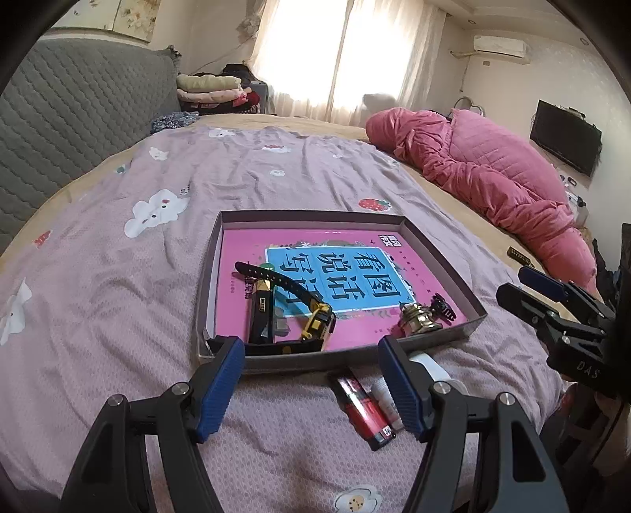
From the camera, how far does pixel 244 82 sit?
5.474 ft

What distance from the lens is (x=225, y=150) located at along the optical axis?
23.34 inches

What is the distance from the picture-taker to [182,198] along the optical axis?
0.383 metres

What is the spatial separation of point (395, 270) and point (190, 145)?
706 mm

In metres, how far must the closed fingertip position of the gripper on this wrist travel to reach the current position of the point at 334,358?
0.065

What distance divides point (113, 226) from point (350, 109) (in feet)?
9.502

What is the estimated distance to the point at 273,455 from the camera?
0.140 meters

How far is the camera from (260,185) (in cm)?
46.1

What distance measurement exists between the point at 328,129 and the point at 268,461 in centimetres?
144.3

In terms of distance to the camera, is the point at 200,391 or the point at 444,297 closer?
the point at 200,391

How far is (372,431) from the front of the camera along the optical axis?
6.28 inches

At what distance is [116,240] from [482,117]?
4.430 ft

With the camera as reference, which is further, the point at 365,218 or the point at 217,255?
the point at 365,218

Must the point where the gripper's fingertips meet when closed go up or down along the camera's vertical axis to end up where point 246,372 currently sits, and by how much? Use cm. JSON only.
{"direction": "down", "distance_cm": 4.0}

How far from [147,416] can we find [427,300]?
0.977 feet

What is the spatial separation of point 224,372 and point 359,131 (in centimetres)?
167.3

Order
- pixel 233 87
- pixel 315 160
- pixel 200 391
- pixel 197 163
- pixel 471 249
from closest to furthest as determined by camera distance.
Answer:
pixel 200 391 < pixel 471 249 < pixel 197 163 < pixel 315 160 < pixel 233 87

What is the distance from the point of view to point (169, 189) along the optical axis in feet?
1.304

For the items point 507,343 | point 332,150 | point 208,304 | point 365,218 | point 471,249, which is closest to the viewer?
point 208,304

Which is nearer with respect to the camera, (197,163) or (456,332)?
(456,332)

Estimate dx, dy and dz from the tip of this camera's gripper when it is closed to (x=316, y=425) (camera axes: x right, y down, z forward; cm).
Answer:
(0.3, 8.2, 3.4)

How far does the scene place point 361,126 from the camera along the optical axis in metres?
2.496

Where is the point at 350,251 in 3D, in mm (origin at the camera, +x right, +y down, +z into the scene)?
(51, -35, 332)

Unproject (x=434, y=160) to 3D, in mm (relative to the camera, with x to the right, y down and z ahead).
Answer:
(459, -437, 756)

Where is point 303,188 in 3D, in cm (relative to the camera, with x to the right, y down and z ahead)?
(-2.0, -17.9, 47.3)

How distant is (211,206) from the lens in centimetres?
37.9

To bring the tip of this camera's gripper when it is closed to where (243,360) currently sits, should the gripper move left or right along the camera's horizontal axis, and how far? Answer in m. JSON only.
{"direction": "left", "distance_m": 0.034}
